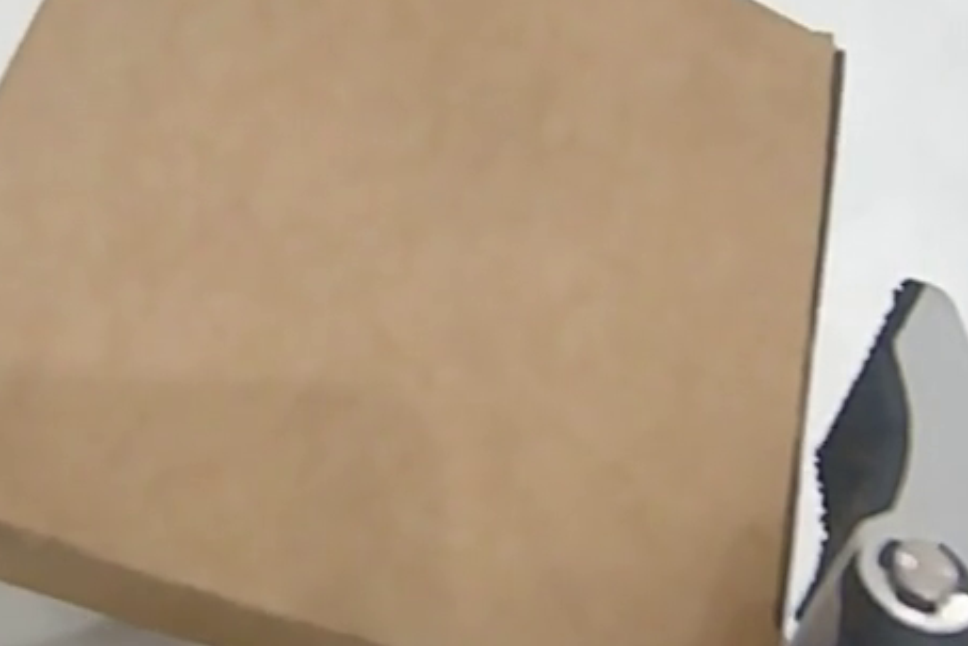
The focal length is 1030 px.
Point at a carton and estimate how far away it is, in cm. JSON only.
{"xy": [384, 99], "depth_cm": 10.0}
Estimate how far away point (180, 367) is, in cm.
8.5
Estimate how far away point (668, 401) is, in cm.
9.6
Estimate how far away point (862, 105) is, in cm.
22.6
